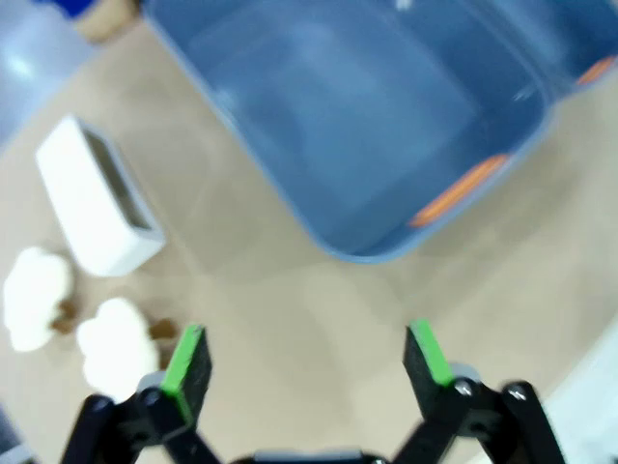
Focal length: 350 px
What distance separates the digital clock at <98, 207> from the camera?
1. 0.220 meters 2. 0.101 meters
1

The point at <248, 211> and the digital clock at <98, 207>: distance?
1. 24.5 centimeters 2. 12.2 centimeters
2

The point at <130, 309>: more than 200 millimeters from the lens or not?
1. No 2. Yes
2

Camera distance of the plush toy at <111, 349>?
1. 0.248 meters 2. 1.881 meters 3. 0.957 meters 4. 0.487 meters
1

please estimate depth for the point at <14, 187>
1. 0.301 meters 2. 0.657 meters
1

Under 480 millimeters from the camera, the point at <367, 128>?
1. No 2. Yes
2

